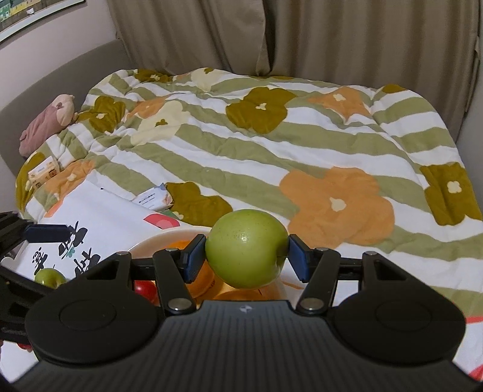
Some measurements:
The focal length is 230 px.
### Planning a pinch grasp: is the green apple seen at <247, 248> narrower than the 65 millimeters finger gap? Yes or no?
yes

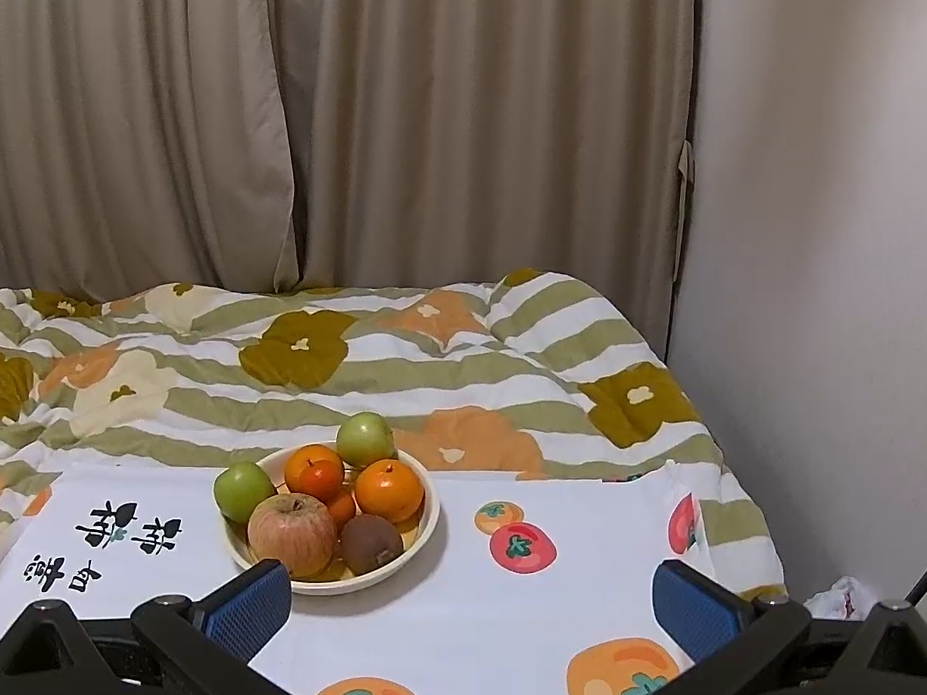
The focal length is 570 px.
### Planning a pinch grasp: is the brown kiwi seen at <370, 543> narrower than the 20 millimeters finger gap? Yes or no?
no

